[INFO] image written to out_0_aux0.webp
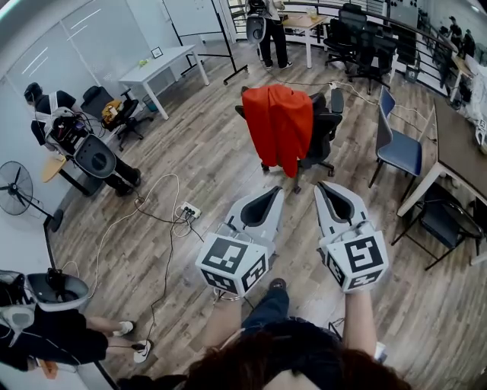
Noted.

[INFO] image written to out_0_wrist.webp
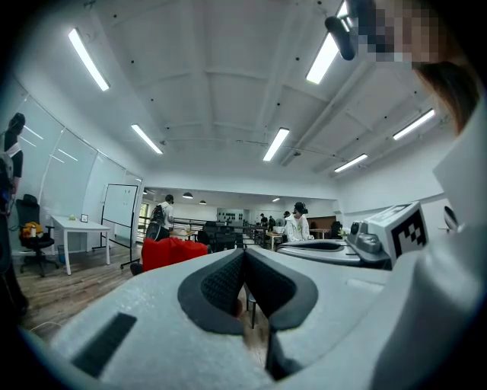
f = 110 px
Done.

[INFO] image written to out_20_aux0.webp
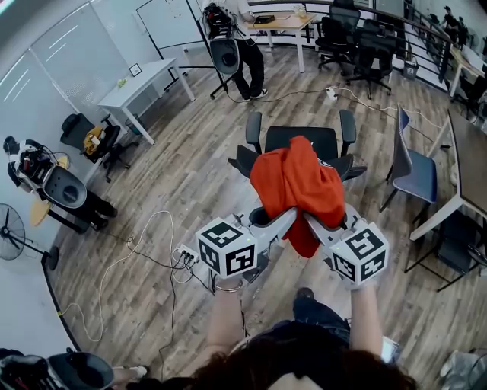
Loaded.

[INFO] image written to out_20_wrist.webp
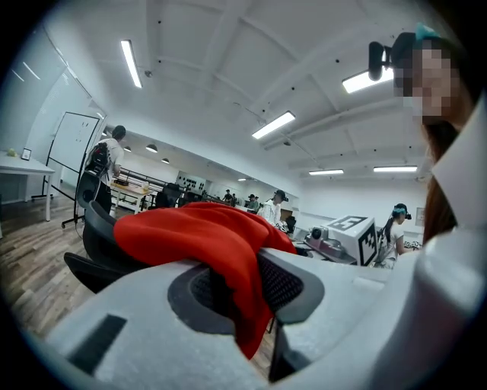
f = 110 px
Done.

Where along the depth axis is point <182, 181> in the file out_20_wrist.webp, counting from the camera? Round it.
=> 6.1 m.
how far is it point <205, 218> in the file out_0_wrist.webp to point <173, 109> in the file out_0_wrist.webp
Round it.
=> 5.7 m.
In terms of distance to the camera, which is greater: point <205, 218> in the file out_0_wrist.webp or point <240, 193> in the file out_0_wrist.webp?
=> Point <205, 218> in the file out_0_wrist.webp.
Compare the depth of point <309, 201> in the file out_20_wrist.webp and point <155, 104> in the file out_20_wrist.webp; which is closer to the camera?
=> Point <155, 104> in the file out_20_wrist.webp.
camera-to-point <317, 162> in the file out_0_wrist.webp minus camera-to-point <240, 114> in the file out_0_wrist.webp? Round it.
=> 1.5 m.
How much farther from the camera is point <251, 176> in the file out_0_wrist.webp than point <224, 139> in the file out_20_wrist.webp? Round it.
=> 0.7 m.
